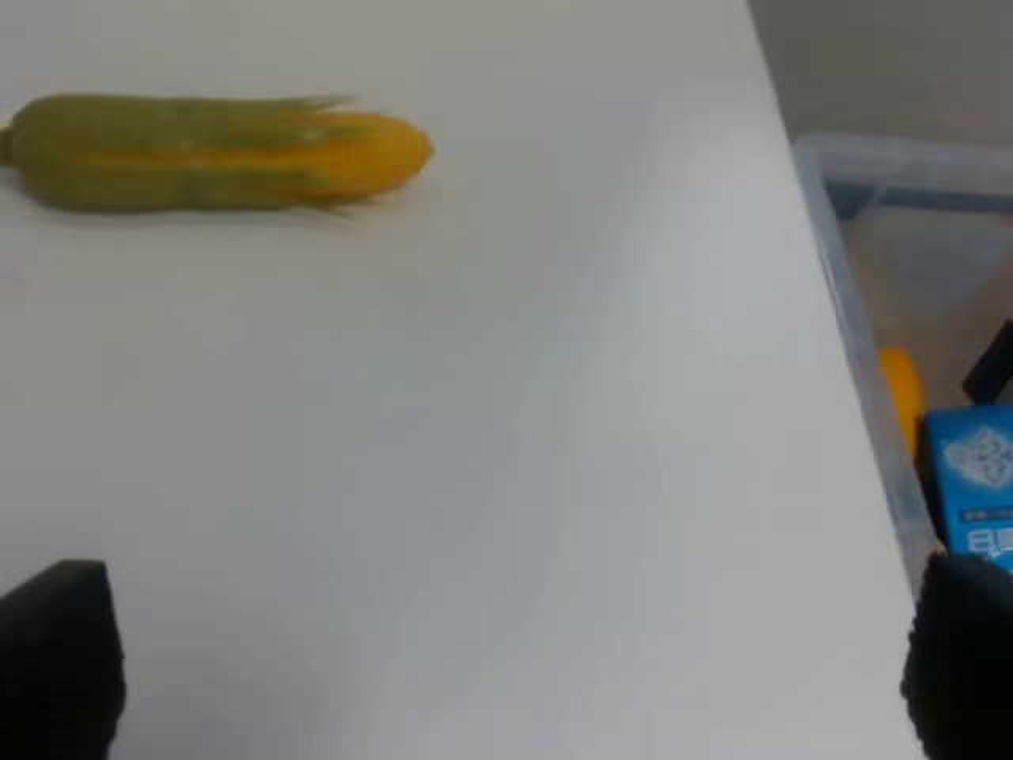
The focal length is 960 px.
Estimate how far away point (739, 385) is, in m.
0.473
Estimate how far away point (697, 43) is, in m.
0.620
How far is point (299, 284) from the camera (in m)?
0.458
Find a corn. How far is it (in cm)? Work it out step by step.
Position in the image: (86, 151)
Endpoints: (216, 100), (216, 208)
Size in pixels = 208 - 100 = 108 px
Real size ≈ 4.9 cm
Depth = focal length × real size / size in pixels = 960 × 4.9 / 108 = 43.6 cm
